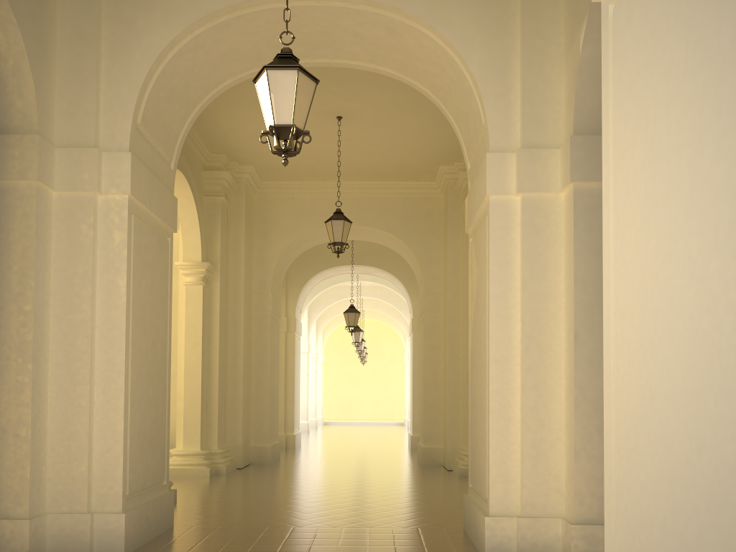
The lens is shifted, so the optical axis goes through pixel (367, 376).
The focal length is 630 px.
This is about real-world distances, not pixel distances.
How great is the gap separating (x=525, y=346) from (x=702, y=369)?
3.97 m

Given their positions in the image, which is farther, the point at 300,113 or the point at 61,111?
the point at 61,111

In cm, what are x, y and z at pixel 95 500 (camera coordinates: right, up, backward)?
(-268, -122, -619)

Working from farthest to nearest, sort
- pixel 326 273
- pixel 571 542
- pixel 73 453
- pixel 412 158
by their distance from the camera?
1. pixel 326 273
2. pixel 412 158
3. pixel 73 453
4. pixel 571 542

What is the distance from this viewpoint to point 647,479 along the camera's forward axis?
258 centimetres

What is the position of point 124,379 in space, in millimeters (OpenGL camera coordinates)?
(-2408, -34, -6231)

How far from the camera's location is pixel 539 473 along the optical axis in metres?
6.04

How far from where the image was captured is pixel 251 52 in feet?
23.7

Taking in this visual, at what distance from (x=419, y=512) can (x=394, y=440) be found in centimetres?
1465

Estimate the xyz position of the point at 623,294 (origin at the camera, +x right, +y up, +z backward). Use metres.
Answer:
(1.15, 0.37, -2.84)

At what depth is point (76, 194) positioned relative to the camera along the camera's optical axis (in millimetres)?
6192

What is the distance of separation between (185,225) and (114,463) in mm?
7412

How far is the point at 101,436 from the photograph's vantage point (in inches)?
245

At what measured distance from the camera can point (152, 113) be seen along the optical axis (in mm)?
6729

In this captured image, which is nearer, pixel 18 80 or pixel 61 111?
pixel 18 80

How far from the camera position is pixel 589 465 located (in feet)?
18.8

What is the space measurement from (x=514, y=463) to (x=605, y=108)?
3.76 meters

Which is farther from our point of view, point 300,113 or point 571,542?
point 571,542

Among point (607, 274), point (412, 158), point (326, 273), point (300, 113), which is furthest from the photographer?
point (326, 273)

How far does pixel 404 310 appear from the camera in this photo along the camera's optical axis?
93.0 feet

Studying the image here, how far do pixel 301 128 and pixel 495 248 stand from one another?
7.88ft

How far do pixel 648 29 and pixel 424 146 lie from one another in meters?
10.5

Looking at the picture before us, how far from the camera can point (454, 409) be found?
13.6m
